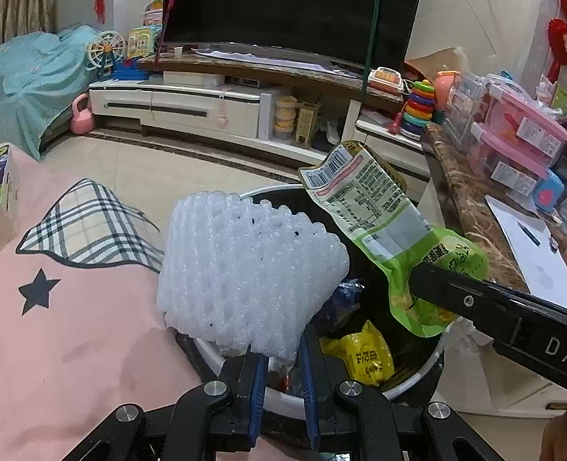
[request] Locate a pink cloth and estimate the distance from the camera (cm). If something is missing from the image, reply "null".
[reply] <35, 336>, 14.9 cm
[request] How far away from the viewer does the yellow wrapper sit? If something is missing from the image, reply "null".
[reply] 22.1 cm
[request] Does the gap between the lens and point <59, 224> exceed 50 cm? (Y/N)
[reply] N
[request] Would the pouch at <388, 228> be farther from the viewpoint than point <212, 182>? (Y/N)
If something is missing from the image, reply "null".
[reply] N
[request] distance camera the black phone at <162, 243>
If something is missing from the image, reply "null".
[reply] null
